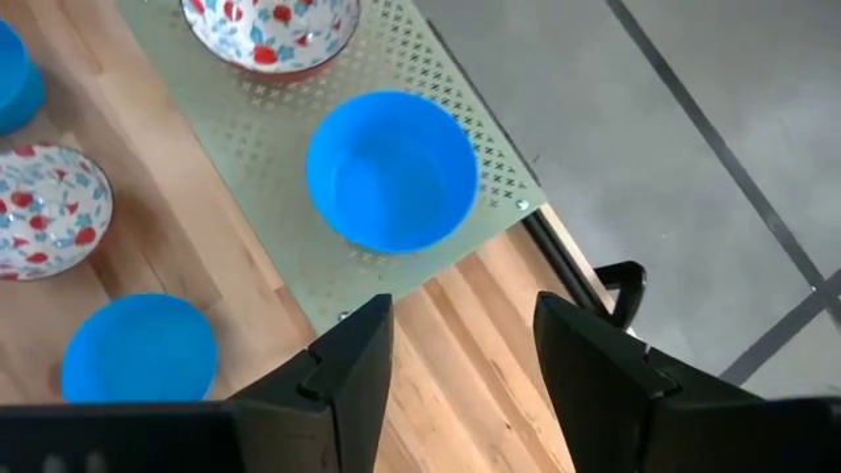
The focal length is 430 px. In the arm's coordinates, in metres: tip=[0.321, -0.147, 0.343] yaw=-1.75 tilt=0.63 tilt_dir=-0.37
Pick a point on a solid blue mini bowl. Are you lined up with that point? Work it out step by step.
Solid blue mini bowl: at (141, 356)
Where the gripper would land, going straight down: (391, 340)
Gap right in the image ≈ -0.235 m
Gap up in the image ≈ -0.016 m
Image right, in the arm's axes = (cos(yaw), sin(yaw)) = (cos(-1.75), sin(-1.75)) = (-0.178, -0.984)
Image up, in the arm's axes = (-sin(yaw), cos(yaw)) = (0.984, -0.178)
Move = gap right * image right + gap up * image up = -0.235 * (-0.178, -0.984) + (-0.016) * (0.984, -0.178) = (0.026, 0.234) m
Goal = tip + move = (0.321, -0.147) + (0.026, 0.234) = (0.347, 0.087) m
Distance to move = sqrt(0.026^2 + 0.234^2) = 0.235 m
Lined up (within 0.02 m)? 0.235 >= 0.02, so no
